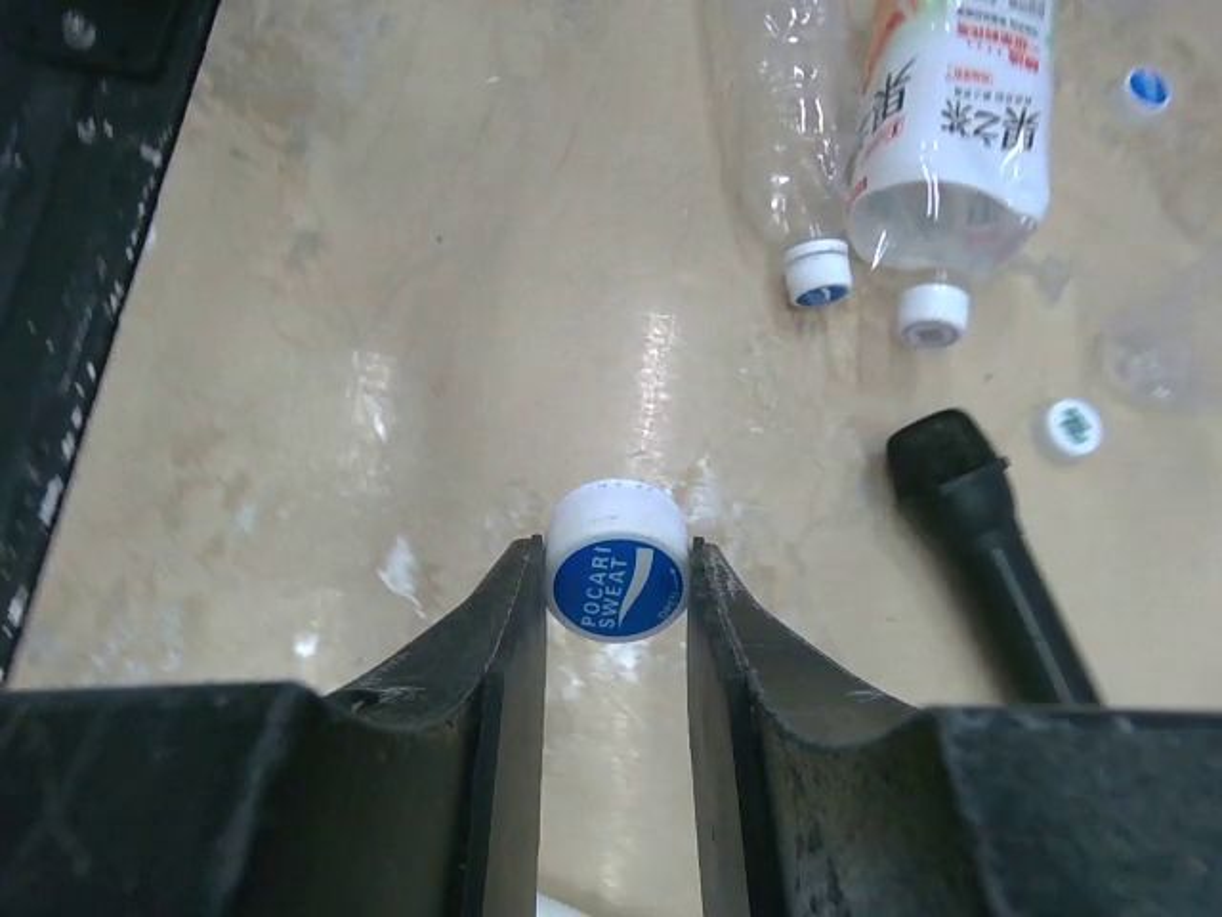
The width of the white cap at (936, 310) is 3 cm.
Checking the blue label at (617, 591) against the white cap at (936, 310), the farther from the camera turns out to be the white cap.
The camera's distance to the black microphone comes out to 32 cm.
